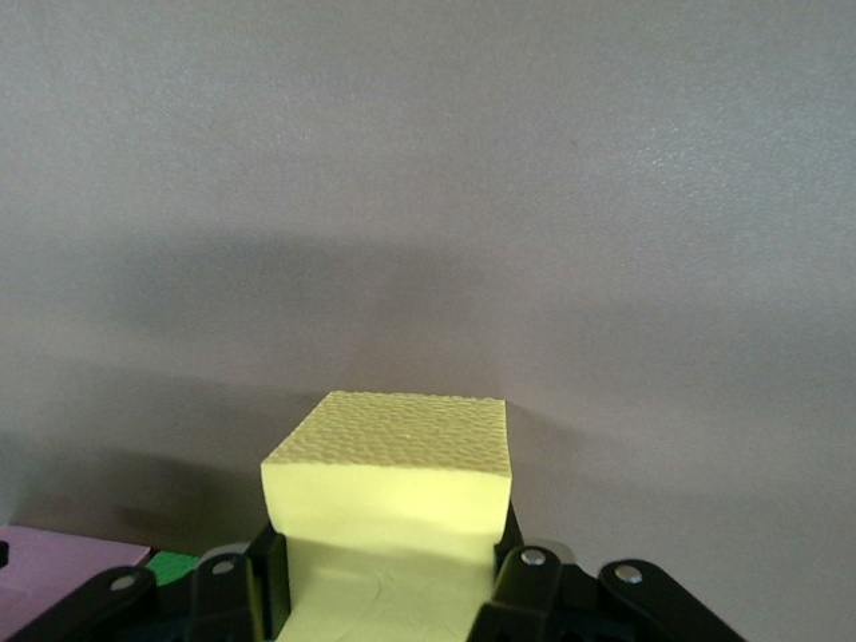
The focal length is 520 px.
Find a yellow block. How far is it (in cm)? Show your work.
Location: (388, 488)
Edge pixels: (270, 516), (504, 516)
Size in pixels = 504 − 270 = 234 px
Actual size ≈ 5.6 cm
Depth = focal length × actual size / size in pixels = 520 × 5.6 / 234 = 12.4 cm
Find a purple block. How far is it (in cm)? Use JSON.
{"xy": [48, 565], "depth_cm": 19.0}
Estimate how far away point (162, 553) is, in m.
0.20
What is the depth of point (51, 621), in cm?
9.5
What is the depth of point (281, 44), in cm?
16.1
